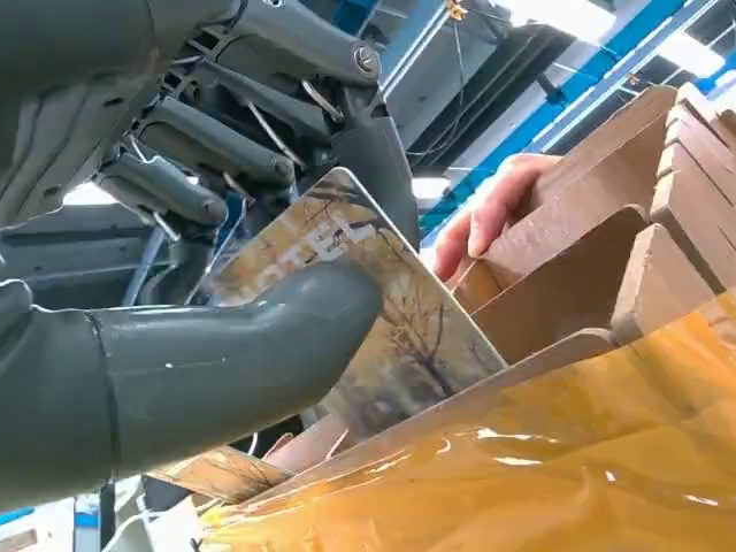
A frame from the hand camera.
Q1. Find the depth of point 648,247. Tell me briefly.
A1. The camera is separated from point 648,247 by 7.8 centimetres.

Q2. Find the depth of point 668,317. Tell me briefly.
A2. The camera is separated from point 668,317 by 6.9 centimetres.

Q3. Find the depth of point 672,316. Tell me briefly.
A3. The camera is separated from point 672,316 by 7.0 centimetres.

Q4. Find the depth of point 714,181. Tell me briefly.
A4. The camera is separated from point 714,181 by 11.6 centimetres.

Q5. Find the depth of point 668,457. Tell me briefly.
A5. The camera is separated from point 668,457 by 6.5 centimetres.

